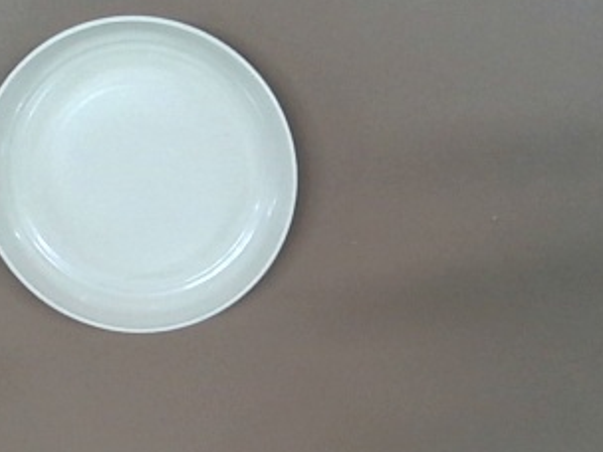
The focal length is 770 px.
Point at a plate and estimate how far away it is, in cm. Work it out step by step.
Position in the image: (139, 151)
Edge pixels: (136, 16), (136, 332)
Size in pixels = 332 - 16 = 316 px
Real size ≈ 19.9 cm
Depth = focal length × real size / size in pixels = 770 × 19.9 / 316 = 48.5 cm
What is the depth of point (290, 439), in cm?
55.9
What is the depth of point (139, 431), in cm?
55.9
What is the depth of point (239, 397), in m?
0.549
